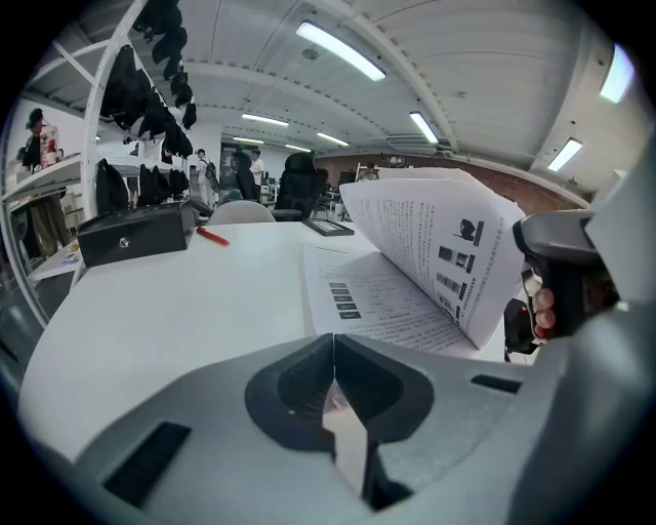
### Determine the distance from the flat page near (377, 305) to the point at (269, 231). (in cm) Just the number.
32.9

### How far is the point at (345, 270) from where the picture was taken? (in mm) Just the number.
237

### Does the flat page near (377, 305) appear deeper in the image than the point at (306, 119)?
No.

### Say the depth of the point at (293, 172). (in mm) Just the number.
1081

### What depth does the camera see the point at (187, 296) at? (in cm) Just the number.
14.1

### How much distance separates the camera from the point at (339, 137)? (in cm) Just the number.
411.3

